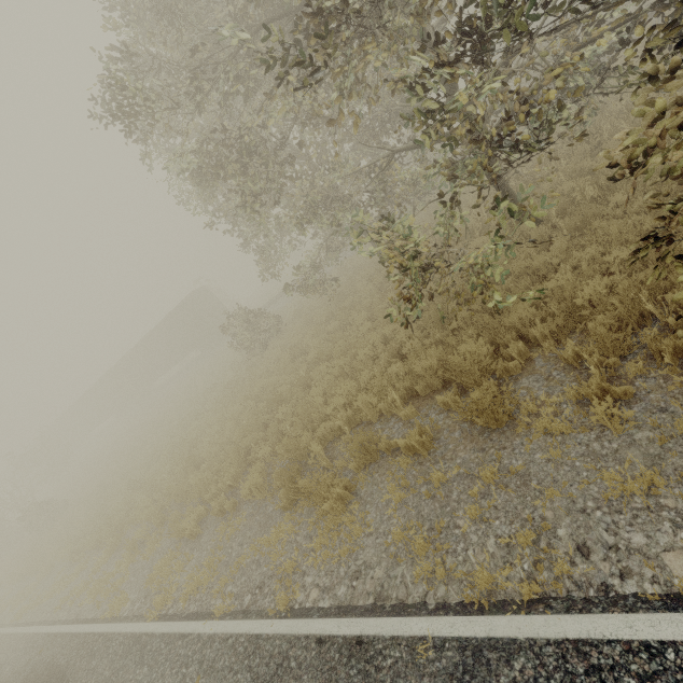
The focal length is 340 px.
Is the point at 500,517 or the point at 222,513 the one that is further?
the point at 222,513

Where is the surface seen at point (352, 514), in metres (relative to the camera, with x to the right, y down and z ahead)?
(0.17, 2.71, 5.39)

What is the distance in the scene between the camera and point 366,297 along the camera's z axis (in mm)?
13422

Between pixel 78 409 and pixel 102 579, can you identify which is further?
pixel 78 409

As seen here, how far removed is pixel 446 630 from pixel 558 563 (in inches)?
48.7

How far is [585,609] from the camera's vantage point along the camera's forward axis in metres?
2.82

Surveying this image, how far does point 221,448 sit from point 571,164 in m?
13.4

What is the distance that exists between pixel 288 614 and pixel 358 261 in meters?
16.6

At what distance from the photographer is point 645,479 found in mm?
3276

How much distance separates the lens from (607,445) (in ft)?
12.4

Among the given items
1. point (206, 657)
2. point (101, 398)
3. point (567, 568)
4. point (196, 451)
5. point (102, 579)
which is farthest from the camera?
point (101, 398)

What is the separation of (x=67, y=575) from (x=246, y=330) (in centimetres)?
1155

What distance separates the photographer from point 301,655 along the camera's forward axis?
13.4 ft

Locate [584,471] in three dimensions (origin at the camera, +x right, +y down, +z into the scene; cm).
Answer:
(262, 140, 374)

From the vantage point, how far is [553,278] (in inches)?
260

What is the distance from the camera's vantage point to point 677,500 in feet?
10.0

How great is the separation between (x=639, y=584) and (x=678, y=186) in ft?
21.7

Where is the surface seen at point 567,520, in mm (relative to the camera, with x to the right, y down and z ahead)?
(2276, 1813, 3494)

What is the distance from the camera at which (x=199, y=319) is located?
97.2ft

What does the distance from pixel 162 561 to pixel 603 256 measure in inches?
440

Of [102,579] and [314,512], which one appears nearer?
[314,512]

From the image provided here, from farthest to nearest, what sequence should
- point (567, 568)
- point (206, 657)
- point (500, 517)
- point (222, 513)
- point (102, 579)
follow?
point (102, 579) > point (222, 513) > point (206, 657) > point (500, 517) > point (567, 568)

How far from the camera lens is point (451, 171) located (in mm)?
7063
